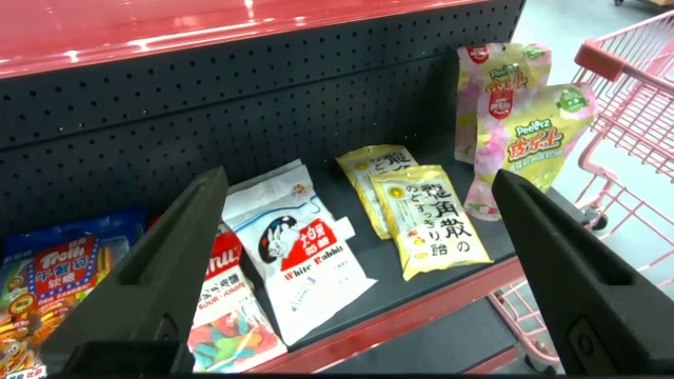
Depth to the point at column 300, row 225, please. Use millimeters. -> roughly 475 millimeters
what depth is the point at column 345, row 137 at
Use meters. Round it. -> roughly 0.60 meters
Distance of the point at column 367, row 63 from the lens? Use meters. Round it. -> roughly 0.53 meters
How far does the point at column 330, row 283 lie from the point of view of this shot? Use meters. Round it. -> roughly 0.44 meters
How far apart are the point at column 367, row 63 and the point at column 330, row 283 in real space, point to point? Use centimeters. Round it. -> roughly 33 centimeters
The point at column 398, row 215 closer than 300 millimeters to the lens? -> no
